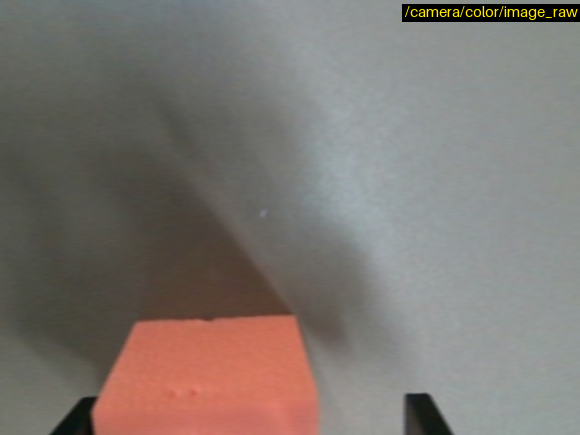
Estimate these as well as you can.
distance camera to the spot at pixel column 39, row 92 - 17 centimetres.
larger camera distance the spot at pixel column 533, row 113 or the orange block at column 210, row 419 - The spot at pixel column 533, row 113.
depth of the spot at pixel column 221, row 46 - 17 centimetres.
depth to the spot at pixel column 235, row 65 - 17 centimetres.
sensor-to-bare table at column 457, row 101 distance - 18 centimetres.
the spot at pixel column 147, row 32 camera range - 17 centimetres.
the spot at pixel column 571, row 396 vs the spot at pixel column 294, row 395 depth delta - 7 centimetres.
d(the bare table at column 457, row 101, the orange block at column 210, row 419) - 13 centimetres.
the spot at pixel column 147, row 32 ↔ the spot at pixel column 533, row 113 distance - 14 centimetres.
